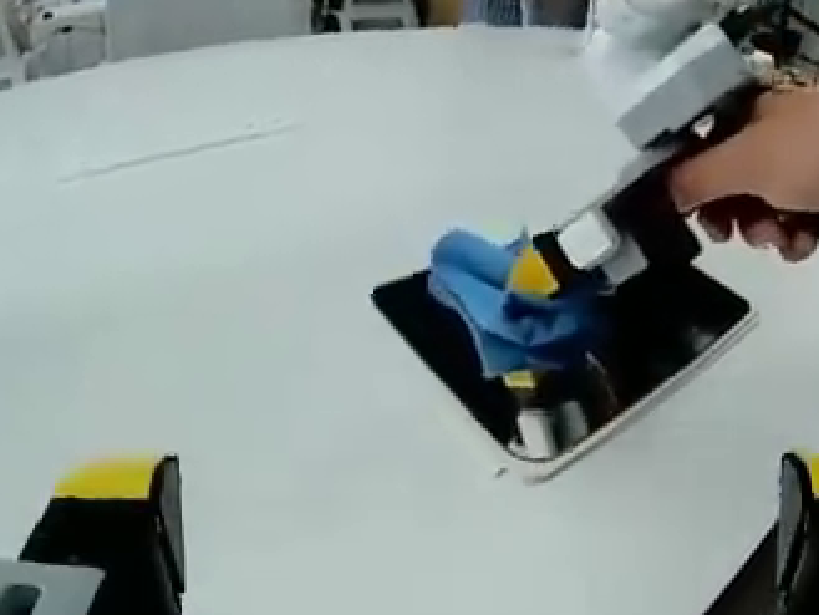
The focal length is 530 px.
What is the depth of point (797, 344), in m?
0.336
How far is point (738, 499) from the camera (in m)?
0.228
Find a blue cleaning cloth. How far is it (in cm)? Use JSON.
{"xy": [521, 329], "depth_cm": 29.8}
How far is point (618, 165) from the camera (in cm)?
58.4
